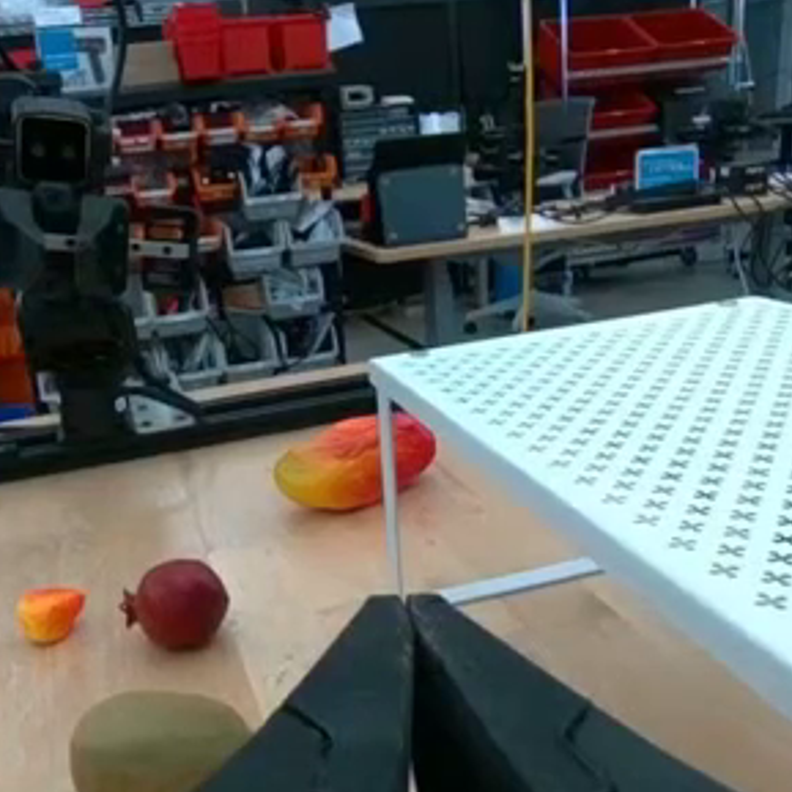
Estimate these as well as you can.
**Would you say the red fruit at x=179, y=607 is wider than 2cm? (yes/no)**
Yes.

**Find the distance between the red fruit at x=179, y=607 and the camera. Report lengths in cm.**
45.1

